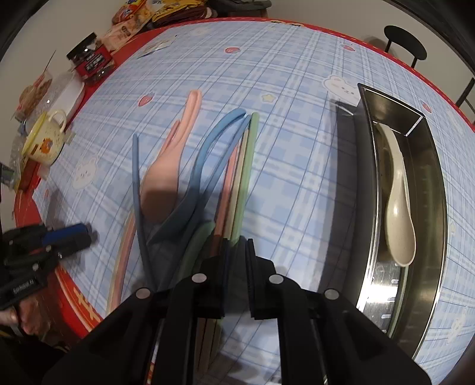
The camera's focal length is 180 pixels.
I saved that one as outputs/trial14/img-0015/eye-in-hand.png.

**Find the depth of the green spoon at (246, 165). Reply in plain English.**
I'd say 15.3cm.

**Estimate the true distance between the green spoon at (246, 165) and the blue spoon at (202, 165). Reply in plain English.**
Estimated: 4.0cm.

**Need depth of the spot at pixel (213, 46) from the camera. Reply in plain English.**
About 24.5cm from the camera.

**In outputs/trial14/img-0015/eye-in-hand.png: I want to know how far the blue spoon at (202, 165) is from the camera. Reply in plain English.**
Looks like 16.0cm.

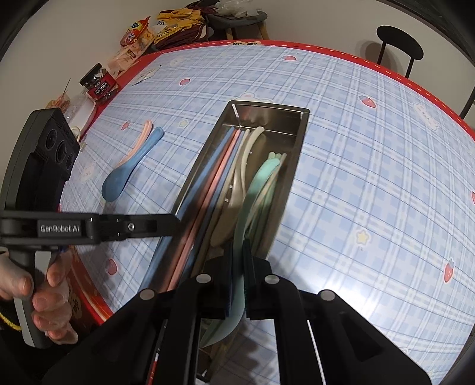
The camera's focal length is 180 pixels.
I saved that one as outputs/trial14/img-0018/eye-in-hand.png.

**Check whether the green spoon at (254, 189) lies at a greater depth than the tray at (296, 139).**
No.

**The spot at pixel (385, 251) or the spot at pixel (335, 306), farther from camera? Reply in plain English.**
The spot at pixel (385, 251) is the farther one.

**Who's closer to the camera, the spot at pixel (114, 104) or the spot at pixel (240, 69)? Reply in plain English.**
The spot at pixel (240, 69) sits closer.

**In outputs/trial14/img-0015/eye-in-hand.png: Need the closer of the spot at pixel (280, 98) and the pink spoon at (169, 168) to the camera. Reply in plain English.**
The pink spoon at (169, 168).

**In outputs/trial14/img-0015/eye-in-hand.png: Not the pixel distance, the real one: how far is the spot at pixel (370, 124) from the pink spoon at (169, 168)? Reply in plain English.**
They're about 17.5cm apart.

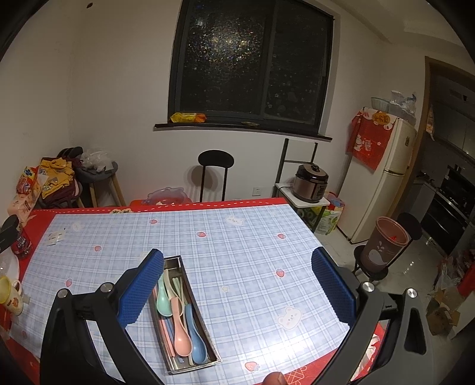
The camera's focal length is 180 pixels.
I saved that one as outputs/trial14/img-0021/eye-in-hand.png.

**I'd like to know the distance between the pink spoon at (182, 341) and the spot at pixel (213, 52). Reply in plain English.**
159.7cm or so.

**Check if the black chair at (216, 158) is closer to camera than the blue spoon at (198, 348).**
No.

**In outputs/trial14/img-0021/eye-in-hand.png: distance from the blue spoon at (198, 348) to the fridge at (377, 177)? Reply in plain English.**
Estimated: 179.3cm.

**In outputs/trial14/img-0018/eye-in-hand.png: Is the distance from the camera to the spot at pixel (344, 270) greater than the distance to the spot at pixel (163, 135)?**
No.

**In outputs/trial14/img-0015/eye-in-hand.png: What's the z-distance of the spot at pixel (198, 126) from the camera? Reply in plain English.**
18.0cm, roughly.

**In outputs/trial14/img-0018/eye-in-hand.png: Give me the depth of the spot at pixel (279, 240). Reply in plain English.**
I'd say 16.9cm.

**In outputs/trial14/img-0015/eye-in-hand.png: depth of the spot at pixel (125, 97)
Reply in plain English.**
Approximately 23.4cm.

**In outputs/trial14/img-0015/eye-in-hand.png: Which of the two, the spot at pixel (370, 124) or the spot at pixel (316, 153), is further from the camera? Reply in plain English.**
The spot at pixel (316, 153).

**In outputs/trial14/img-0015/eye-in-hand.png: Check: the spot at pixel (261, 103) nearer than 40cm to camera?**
Yes.

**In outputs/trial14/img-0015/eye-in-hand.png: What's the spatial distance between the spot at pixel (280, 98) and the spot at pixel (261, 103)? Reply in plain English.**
I get 2.2cm.

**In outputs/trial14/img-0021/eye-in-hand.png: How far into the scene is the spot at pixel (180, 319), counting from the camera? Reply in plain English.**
30.3cm or so.

